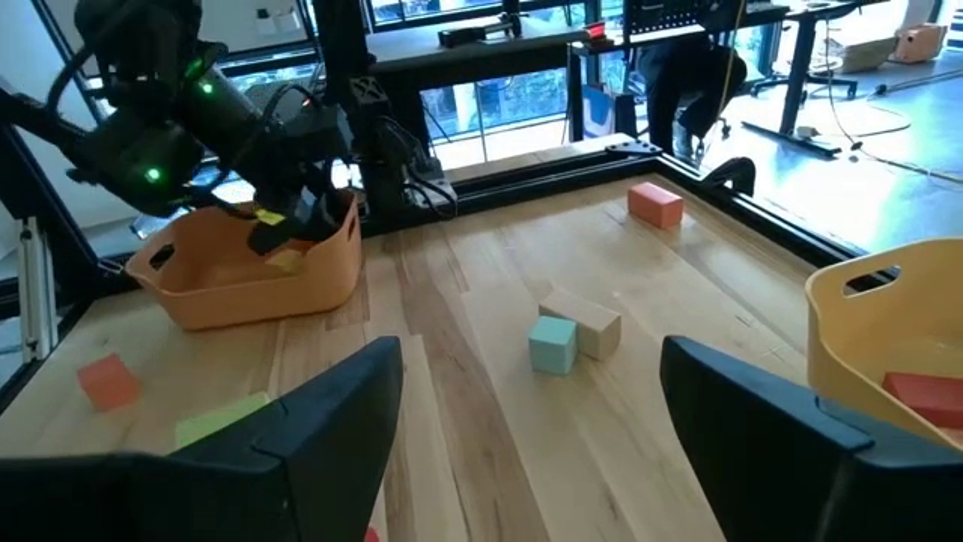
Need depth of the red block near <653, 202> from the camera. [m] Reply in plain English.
The distance from the camera to the red block near <653, 202> is 0.538 metres.

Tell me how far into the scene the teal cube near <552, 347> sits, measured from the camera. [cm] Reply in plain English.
Along the camera's viewing axis, the teal cube near <552, 347> is 36.0 centimetres out.

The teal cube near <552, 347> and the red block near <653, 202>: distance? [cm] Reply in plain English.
Measured point to point, the teal cube near <552, 347> and the red block near <653, 202> are 25.9 centimetres apart.

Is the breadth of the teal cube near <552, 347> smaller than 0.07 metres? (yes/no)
Yes

